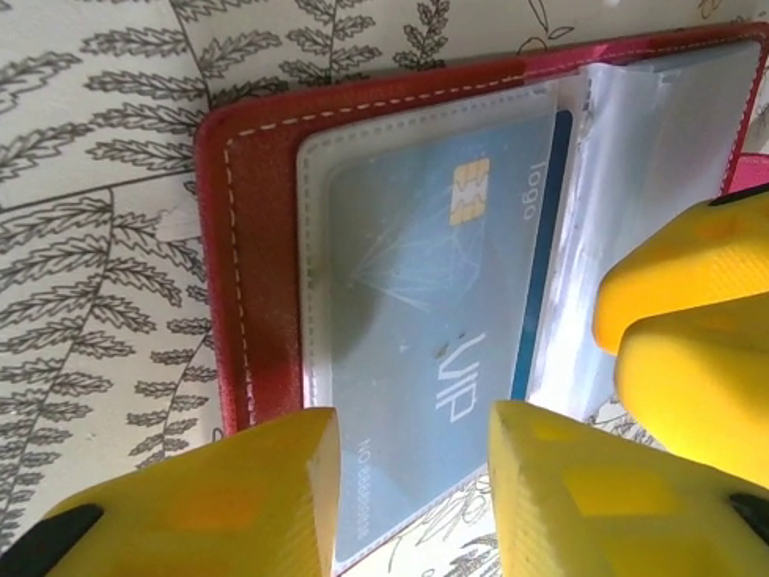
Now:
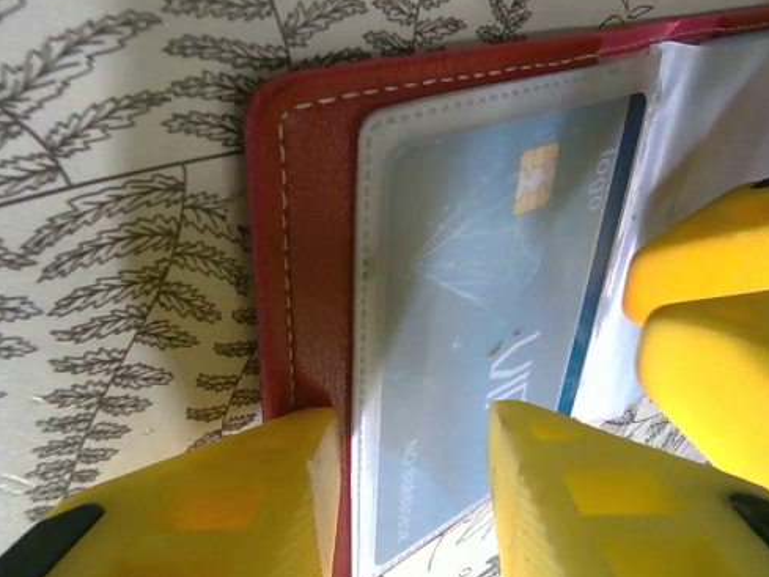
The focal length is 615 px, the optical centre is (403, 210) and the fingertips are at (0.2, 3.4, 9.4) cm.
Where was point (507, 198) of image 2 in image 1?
[442, 210]
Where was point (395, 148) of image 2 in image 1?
[331, 168]
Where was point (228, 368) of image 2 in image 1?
[166, 375]
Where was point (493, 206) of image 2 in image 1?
[429, 218]
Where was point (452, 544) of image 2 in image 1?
[412, 544]
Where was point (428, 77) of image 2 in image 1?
[362, 103]
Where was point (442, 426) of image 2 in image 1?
[394, 425]
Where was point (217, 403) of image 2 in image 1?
[157, 408]
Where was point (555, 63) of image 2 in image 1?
[483, 85]
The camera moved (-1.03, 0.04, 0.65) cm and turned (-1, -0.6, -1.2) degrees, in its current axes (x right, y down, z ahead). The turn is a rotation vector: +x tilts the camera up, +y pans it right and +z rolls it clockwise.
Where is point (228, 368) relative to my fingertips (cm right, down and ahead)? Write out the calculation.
Match in image 1: (166, 375)
Lens distortion: small
With the camera's turn undone = (166, 375) rotated by (1, 0.6, 1.2) degrees = (171, 358)
Disparity in x = 171 - 228 = -57 px
Pixels from centre = 171 - 403 = -232 px
Depth = (focal length · move right - pixels from centre · move ahead) / disparity = (615 · (-1.03) - (-232) · 0.65) / (-57) = (-633.45 - (-150.8)) / (-57) = -482.65 / (-57) = 8.5 cm
Right of the camera = (x - centre x) · depth / focal length = (228 - 403) · 8.5 / 615 = -2.4 cm
Down from the camera = (y - centre y) · depth / focal length = (368 - 210) · 8.5 / 615 = 2.2 cm
From the fingertips = (right, down, depth) - fingertips = (-2.4, 2.2, 8.5) - (0.2, 3.4, 9.4) = (-2.6, -1.2, -0.9) cm
Between the fingers? maybe
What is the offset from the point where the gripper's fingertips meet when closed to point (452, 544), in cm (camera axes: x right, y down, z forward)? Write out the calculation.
Match in image 1: (412, 544)
Lens distortion: small
With the camera's turn undone = (412, 544) rotated by (1, 0.6, 1.2) degrees = (412, 530)
Disparity in x = 412 - 452 = -40 px
Pixels from centre = 412 - 403 = 9 px
Depth = (focal length · move right - pixels from centre · move ahead) / disparity = (615 · (-1.03) - 9 · 0.65) / (-40) = (-633.45 - 5.85) / (-40) = -639.3 / (-40) = 16.0 cm
Right of the camera = (x - centre x) · depth / focal length = (452 - 403) · 16.0 / 615 = 1.3 cm
Down from the camera = (y - centre y) · depth / focal length = (544 - 210) · 16.0 / 615 = 8.7 cm
From the fingertips = (right, down, depth) - fingertips = (1.3, 8.7, 16.0) - (0.2, 3.4, 9.4) = (1.1, 5.3, 6.6) cm
Between the fingers? no
